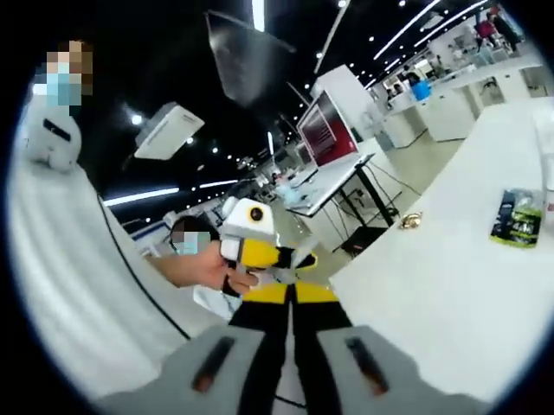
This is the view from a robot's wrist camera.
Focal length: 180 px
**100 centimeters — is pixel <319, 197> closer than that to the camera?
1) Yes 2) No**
1

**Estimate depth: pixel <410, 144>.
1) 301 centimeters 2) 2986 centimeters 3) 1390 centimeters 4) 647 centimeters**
1

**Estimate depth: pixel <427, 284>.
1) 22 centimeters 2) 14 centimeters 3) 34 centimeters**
1

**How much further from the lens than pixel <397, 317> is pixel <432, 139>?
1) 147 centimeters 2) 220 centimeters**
2

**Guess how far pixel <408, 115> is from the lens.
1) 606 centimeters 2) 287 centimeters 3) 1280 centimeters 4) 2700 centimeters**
2

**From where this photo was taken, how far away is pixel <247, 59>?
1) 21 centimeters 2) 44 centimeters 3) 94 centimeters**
2

